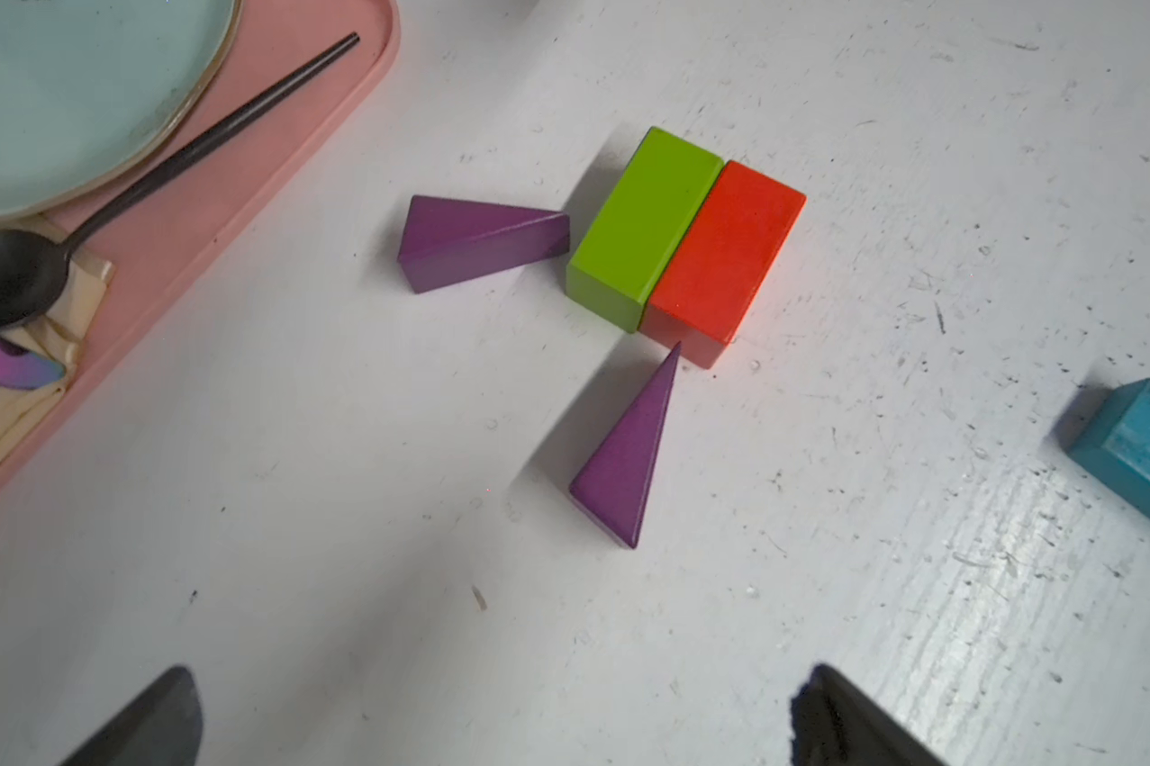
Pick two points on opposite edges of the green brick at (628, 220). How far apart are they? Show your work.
Physical size ≈ 2.9 cm
Endpoints: (602, 207), (676, 246)
Size in pixels = √((676 - 602)² + (246 - 207)²) = 84 px
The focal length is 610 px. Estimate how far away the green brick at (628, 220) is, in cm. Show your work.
Depth = focal length · physical size / size in pixels = 610 · 2.9 / 84 = 21.1 cm
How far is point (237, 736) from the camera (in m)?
0.205
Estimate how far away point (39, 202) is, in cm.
24.8
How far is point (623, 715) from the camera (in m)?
0.194
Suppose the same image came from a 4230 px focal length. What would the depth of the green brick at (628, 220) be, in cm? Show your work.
Depth = focal length · physical size / size in pixels = 4230 · 2.9 / 84 = 146.0 cm
